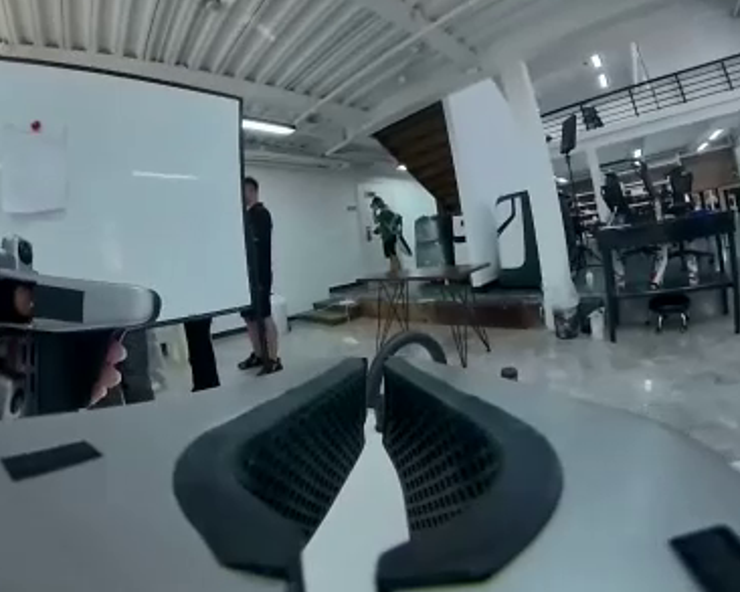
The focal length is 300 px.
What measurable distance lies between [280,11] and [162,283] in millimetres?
2199

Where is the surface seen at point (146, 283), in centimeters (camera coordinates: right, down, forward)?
(-75.9, -0.2, 93.2)

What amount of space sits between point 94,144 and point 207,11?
69.64 inches

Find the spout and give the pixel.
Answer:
(399,344)

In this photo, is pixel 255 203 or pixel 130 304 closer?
pixel 130 304

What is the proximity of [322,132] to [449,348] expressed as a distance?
133.83 inches

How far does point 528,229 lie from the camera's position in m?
2.935

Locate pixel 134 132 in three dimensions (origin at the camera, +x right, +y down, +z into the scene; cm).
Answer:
(-85.3, -52.2, 82.0)

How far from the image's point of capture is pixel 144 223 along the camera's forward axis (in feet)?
2.962

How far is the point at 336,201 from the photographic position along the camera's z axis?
529.8cm

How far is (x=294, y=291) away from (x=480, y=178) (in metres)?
3.314

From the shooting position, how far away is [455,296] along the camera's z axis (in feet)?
11.862

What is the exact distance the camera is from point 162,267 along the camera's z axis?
3.170 ft

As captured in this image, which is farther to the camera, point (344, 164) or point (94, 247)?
point (344, 164)

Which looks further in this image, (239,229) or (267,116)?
(267,116)

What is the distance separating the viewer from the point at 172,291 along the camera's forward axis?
0.999 m

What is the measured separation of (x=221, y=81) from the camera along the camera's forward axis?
2.395 m

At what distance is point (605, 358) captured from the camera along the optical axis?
6.179 feet
